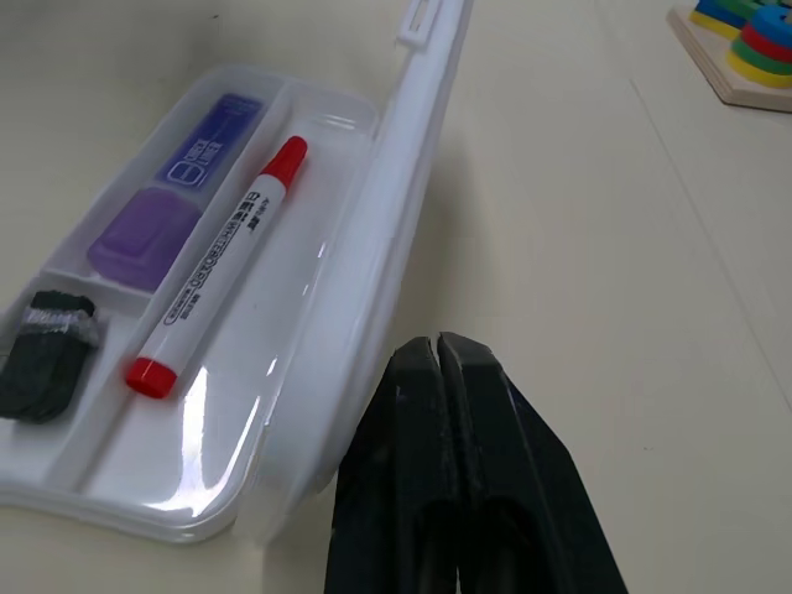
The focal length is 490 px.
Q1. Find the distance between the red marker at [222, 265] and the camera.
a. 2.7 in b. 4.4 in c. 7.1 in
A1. c.

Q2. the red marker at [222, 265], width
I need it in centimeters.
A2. 1.4 cm

